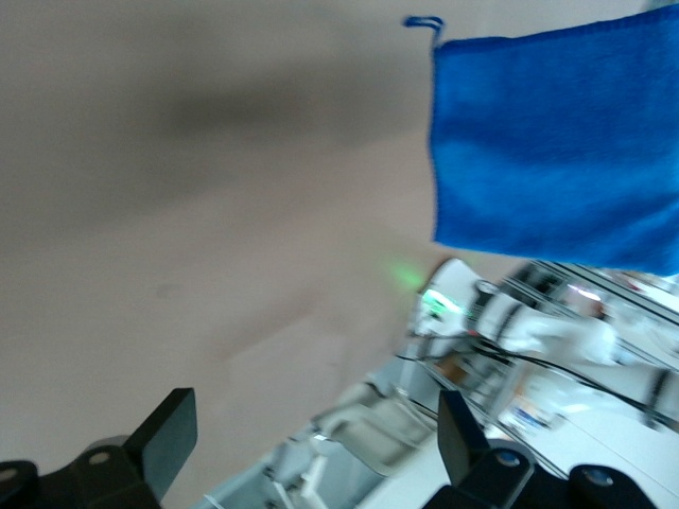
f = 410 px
| the towel near (556, 147) offset left or right of the jaws (centimetres; count right as positive) | 17.4 |
| forward gap from the jaw tips along the tool axis to the towel near (556, 147) (centimetres) | 16.2 |
